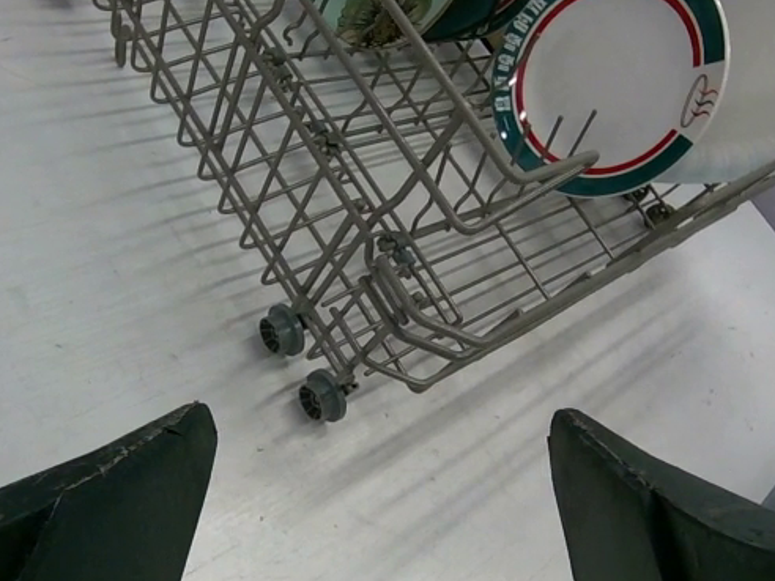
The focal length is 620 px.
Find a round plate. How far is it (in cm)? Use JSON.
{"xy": [613, 57], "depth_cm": 53.1}
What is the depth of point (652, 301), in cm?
63.2
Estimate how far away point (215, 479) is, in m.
0.37
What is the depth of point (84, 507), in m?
0.09
